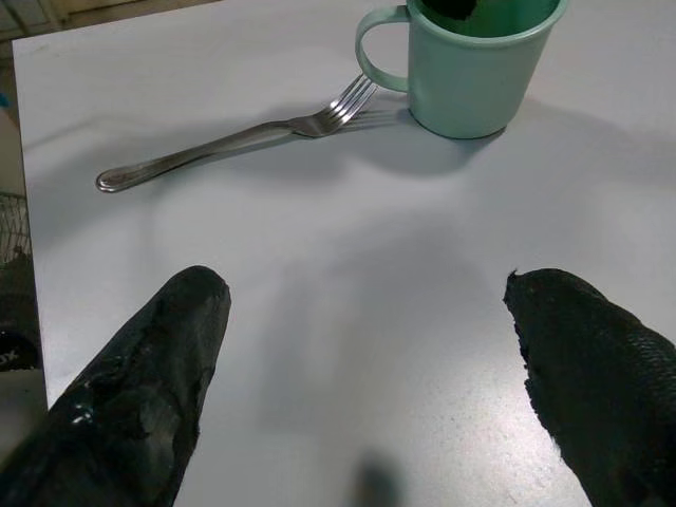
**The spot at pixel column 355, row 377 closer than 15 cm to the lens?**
no

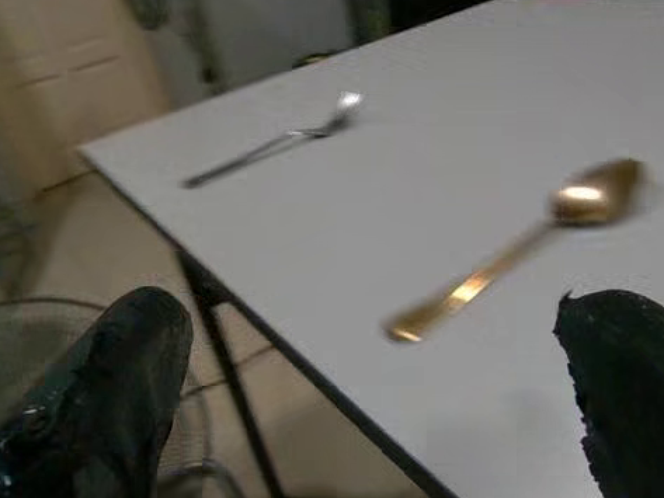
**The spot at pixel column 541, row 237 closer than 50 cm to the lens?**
yes

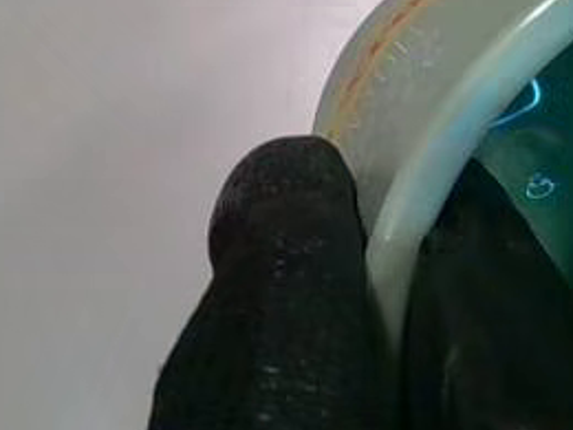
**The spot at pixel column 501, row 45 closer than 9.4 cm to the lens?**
yes

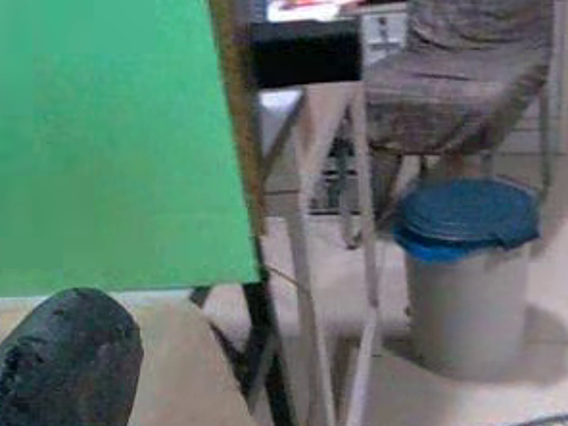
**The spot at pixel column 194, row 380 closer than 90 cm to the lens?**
yes

